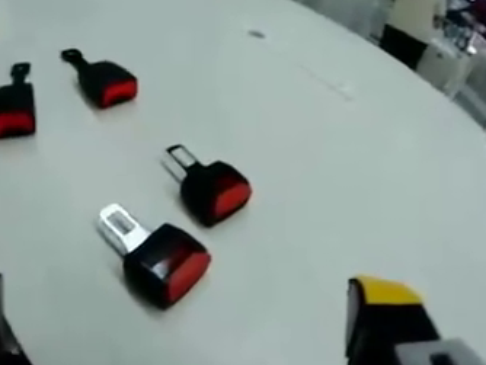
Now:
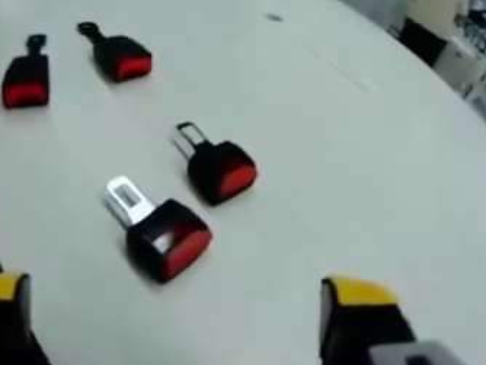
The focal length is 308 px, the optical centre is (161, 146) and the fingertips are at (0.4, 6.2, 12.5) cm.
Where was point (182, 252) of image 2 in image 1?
[182, 276]
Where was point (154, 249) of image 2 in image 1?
[154, 275]
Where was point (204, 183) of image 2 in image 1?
[198, 205]
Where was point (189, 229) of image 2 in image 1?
[187, 252]
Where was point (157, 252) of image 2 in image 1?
[157, 278]
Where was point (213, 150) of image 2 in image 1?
[204, 171]
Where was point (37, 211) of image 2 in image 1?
[29, 241]
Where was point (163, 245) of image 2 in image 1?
[162, 270]
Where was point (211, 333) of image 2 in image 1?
[217, 355]
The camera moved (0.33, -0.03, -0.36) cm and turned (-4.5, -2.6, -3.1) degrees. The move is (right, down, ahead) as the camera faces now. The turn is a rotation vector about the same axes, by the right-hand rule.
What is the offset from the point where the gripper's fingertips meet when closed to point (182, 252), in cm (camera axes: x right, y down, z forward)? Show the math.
Same point in image 1: (182, 276)
Lens distortion: small
Without the rotation = (182, 276) rotated by (4.5, 2.6, 3.1) degrees = (189, 250)
Disparity in x = 189 - 182 = 7 px, too small to triangulate
Depth by eye: about 19.9 cm
Right of the camera: about 1.5 cm
Down from the camera: about 7.2 cm
Offset = (right, down, depth) - fingertips = (1.5, 7.2, 19.9) - (0.4, 6.2, 12.5) = (1.1, 1.0, 7.4) cm
Is that point where the fingertips would close? no
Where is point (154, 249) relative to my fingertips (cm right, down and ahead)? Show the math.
Same point in image 1: (154, 275)
Lens distortion: small
Without the rotation = (154, 275) rotated by (4.5, 2.6, 3.1) degrees = (162, 247)
Disparity in x = 162 - 154 = 8 px, too small to triangulate
Depth by eye: about 19.5 cm
Right of the camera: about -0.4 cm
Down from the camera: about 6.8 cm
Offset = (right, down, depth) - fingertips = (-0.4, 6.8, 19.5) - (0.4, 6.2, 12.5) = (-0.8, 0.6, 7.0) cm
Is that point where the fingertips would close? no
